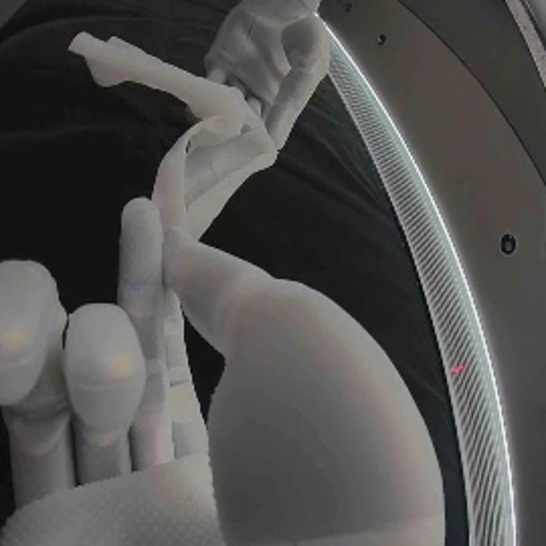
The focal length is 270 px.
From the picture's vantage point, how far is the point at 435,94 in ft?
4.505

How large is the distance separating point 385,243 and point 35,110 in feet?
4.647

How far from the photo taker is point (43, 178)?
44.9 centimetres

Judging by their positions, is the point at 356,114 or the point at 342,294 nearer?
the point at 342,294

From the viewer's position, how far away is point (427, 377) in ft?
3.643

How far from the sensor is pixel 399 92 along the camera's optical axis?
62.18 inches

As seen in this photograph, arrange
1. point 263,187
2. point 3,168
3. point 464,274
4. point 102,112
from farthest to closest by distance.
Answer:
point 464,274, point 263,187, point 102,112, point 3,168

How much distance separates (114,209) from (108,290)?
16.3cm

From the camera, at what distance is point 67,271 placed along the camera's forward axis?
41.0cm

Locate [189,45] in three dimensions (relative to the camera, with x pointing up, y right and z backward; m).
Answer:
(0.827, -0.329, -1.048)

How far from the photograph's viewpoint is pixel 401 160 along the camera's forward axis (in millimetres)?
1559

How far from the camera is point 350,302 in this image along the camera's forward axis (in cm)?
91.7

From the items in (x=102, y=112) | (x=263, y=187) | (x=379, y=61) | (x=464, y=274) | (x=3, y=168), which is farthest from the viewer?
(x=379, y=61)

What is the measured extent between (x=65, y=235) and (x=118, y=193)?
0.151 meters

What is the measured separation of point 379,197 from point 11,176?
5.266 ft

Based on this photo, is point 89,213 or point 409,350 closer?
point 89,213

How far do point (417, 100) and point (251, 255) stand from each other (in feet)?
4.779

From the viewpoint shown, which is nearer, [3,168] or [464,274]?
[3,168]

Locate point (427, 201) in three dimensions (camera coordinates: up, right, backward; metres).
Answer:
(0.339, 0.867, -1.425)

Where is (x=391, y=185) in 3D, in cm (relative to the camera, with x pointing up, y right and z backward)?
(44.3, 73.0, -161.4)

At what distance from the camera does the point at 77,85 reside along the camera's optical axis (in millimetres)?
606

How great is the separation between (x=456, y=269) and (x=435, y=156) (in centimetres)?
50.8

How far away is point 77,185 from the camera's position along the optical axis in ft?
1.616
